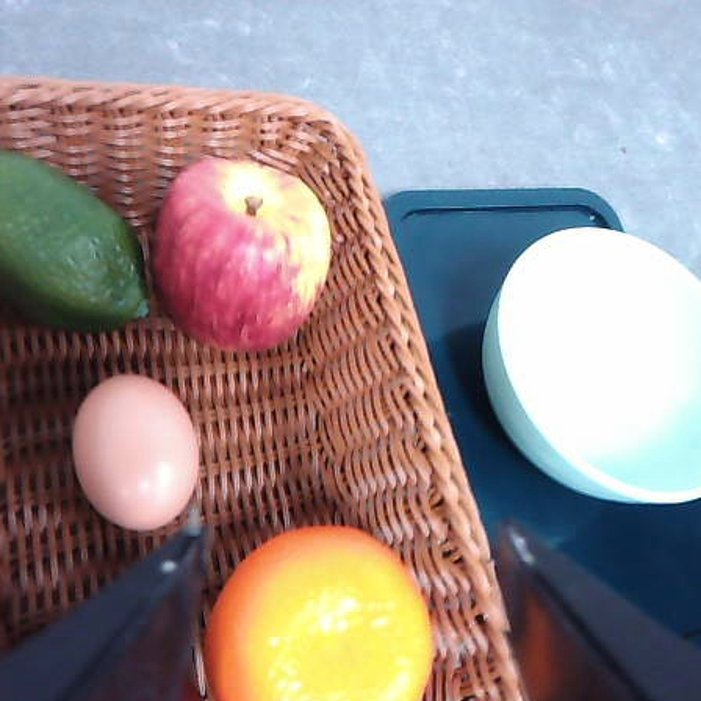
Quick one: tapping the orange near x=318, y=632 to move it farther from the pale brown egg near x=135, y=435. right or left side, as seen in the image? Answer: Left.
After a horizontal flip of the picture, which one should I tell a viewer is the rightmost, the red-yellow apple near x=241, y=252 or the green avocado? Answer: The green avocado.
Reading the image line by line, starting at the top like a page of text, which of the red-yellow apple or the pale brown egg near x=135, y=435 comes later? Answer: The pale brown egg.
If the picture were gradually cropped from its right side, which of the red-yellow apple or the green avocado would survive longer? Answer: The green avocado.
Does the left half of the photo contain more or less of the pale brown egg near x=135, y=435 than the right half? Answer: More.
